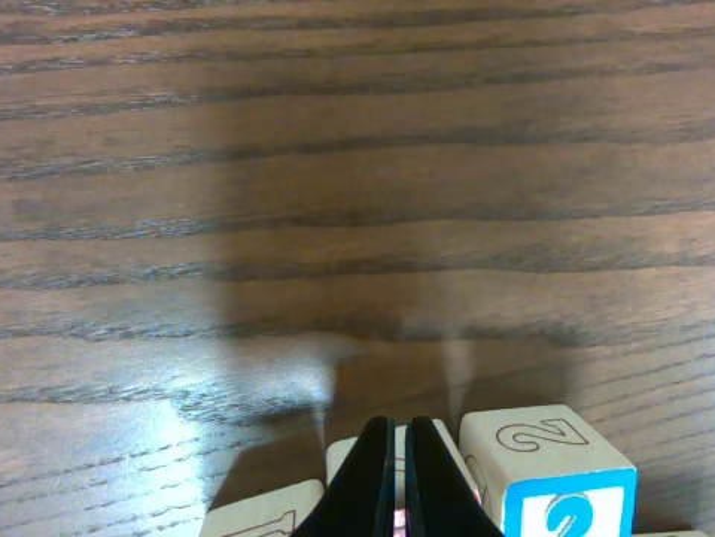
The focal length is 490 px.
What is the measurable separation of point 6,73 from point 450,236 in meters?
0.097

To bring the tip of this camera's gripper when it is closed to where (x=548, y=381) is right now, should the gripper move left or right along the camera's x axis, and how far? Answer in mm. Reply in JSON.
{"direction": "right", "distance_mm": 43}

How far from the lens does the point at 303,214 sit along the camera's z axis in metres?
0.110

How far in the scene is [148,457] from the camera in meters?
0.117

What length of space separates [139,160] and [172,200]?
0.034 feet

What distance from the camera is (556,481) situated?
0.093m

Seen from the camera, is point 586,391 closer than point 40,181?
No

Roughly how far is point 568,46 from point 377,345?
0.273 ft

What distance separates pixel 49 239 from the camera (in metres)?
0.106

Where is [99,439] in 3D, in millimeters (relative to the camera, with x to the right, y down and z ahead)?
(-59, 39, 115)

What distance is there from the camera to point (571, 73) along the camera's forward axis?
11.0 cm

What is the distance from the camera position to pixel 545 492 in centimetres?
9.4

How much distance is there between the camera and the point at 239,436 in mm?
118

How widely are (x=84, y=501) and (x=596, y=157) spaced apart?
0.482ft

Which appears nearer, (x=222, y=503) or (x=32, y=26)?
(x=32, y=26)

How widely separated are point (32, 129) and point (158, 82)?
27 millimetres

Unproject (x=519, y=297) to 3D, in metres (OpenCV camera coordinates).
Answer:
(0.041, 0.007, 0.118)

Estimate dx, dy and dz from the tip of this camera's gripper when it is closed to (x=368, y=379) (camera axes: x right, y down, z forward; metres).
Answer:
(-0.004, -0.007, 0.024)

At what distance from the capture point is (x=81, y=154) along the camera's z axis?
104mm

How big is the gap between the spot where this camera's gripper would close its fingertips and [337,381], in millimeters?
27

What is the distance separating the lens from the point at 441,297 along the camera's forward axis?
117 millimetres

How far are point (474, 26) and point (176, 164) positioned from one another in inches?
2.83

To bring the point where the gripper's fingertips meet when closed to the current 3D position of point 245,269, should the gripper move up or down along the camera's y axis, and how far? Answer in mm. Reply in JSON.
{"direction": "up", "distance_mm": 34}

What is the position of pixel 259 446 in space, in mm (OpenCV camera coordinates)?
(-23, 43, 119)
